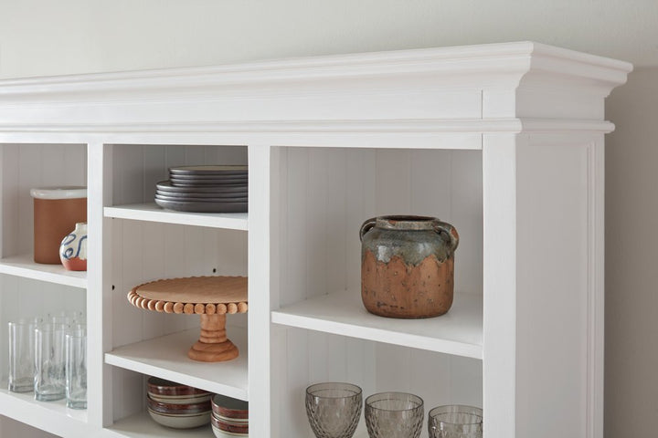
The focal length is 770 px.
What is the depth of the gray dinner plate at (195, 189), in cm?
147.3
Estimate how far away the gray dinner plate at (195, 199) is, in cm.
147.2
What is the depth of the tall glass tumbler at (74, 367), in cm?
171.8
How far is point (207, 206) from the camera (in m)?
1.473
